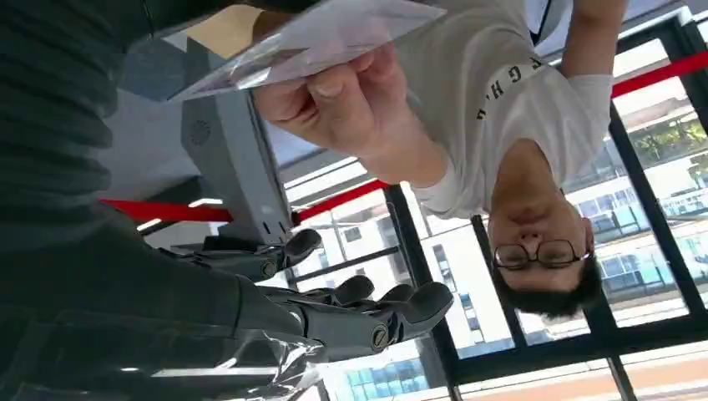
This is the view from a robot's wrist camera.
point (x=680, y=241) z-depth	2.71 m
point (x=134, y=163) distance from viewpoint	2.58 m
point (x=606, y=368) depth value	2.94 m
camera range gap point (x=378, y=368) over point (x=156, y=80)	1.94 m
